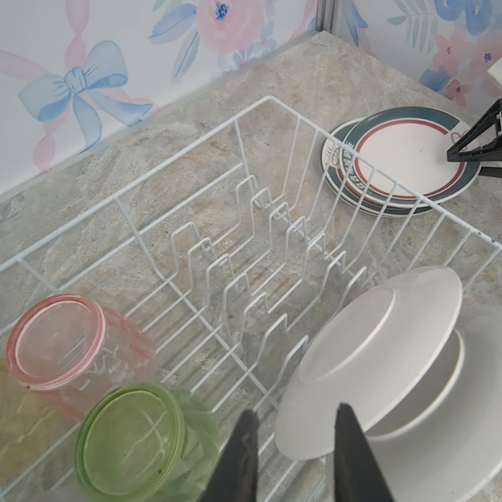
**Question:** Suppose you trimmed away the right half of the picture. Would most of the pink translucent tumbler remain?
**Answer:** yes

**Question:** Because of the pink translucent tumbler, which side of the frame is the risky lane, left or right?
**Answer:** left

